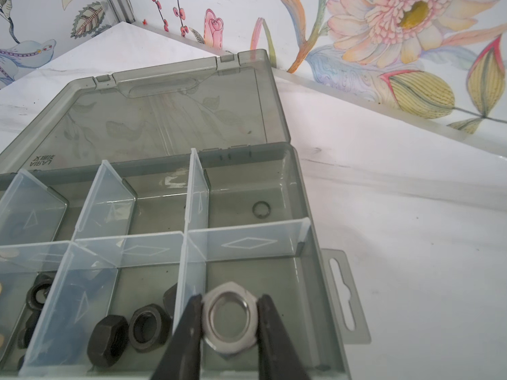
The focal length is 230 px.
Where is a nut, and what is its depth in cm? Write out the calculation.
Location: (108, 339)
Endpoints: (91, 335), (126, 346)
Size in pixels = √((126 − 91)² + (346 − 335)²) = 37 px
Physical size ≈ 2.3 cm
Depth = focal length × physical size ÷ size in pixels = 230 × 2.3 ÷ 37 = 14.3 cm
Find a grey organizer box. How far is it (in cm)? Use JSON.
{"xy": [124, 216], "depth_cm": 19.7}
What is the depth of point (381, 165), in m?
0.205
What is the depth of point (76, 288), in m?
0.140
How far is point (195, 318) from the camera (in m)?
0.078
